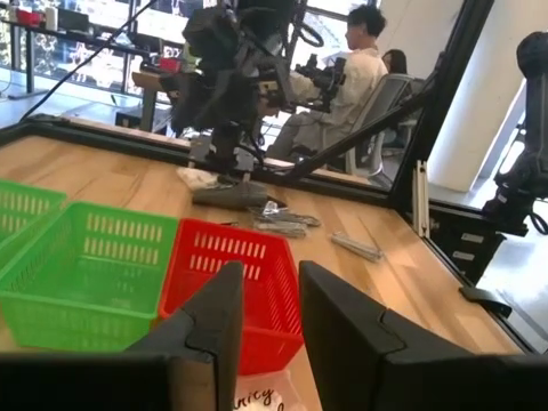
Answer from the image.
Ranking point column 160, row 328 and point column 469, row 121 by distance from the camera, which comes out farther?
Point column 469, row 121.
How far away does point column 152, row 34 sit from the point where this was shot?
3.49 meters.
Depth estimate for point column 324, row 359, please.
0.08 meters.
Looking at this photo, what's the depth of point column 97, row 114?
3.42 meters.
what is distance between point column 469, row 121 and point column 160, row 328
4.08 meters.
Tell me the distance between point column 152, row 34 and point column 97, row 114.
0.94 meters.
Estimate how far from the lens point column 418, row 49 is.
3.66 meters.
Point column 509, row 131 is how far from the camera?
3.61 meters.
